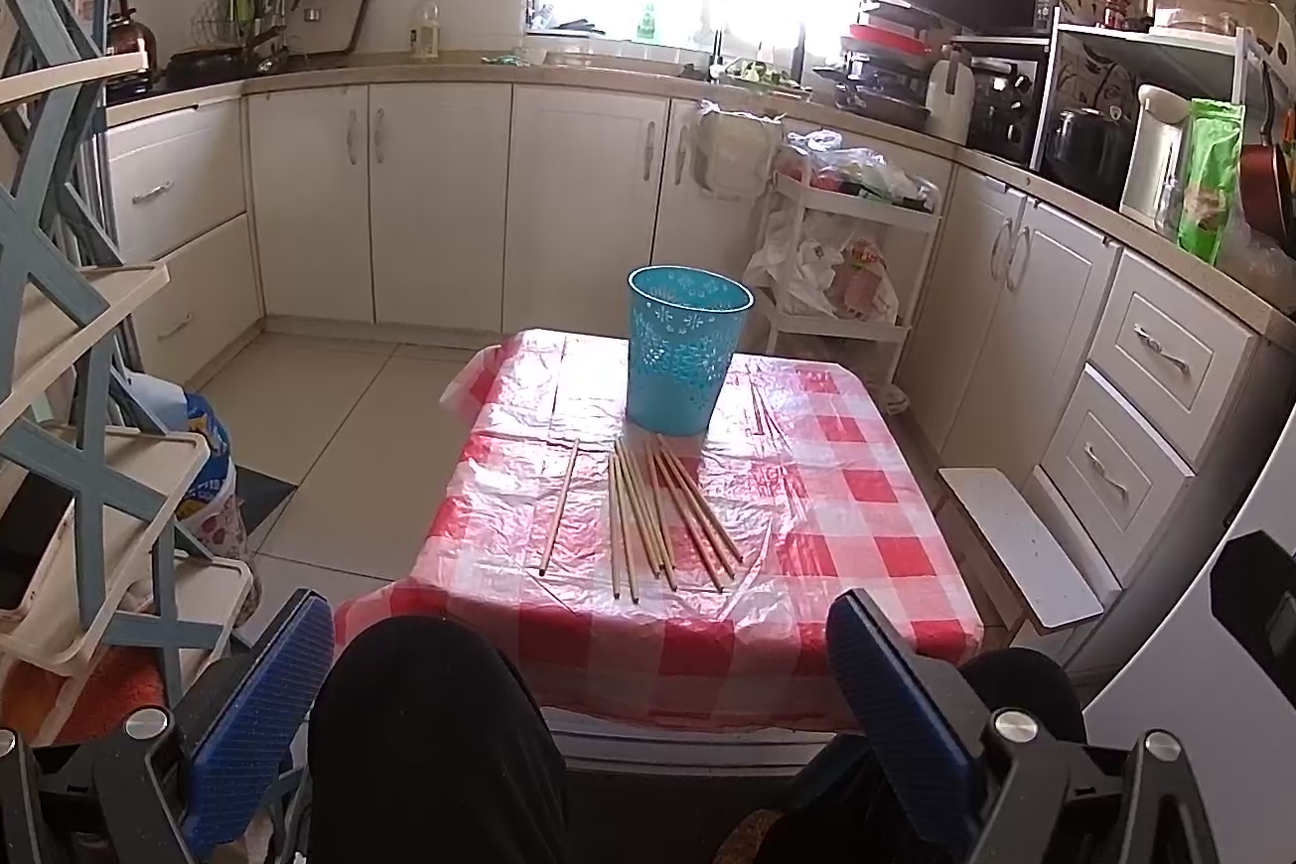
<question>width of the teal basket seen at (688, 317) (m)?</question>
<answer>Approximately 0.112 m.</answer>
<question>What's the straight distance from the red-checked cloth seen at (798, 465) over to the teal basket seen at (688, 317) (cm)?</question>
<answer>Approximately 21.5 cm.</answer>
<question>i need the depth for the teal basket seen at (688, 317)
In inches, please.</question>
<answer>Approximately 23.6 in.</answer>
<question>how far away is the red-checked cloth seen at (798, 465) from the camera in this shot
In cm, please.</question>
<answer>Approximately 65.8 cm.</answer>
